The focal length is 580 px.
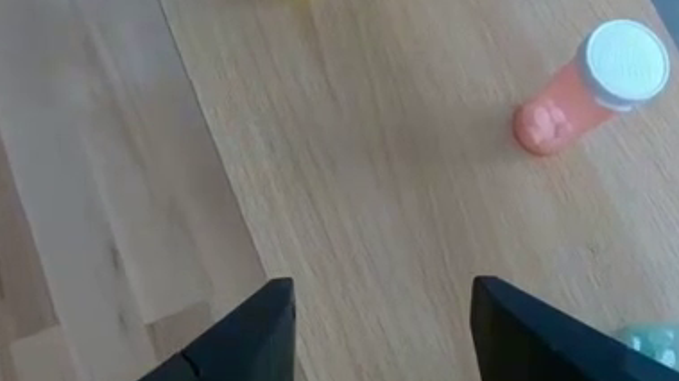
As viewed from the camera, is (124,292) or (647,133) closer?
(647,133)

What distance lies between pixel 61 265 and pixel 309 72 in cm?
21.0

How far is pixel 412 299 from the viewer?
0.21 m

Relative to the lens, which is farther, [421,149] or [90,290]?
[90,290]

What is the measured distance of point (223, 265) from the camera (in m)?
0.35

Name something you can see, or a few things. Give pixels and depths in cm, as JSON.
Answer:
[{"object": "pink bottle", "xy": [586, 93], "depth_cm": 17.9}]

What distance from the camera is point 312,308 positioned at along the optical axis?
206 millimetres

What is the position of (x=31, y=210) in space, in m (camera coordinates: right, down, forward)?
(-0.185, 0.012, 0.347)

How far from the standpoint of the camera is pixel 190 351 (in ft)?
0.24

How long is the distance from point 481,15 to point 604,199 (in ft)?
0.30

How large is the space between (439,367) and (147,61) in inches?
10.92

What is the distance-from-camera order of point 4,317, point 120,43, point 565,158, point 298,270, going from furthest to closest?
point 120,43, point 4,317, point 565,158, point 298,270

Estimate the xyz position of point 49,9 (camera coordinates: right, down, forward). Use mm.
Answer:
(-190, -118, 380)

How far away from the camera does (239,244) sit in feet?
1.17

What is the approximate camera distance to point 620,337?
216mm

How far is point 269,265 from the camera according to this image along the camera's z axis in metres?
0.21

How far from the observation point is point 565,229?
0.23 metres

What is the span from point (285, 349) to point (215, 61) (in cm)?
16.0
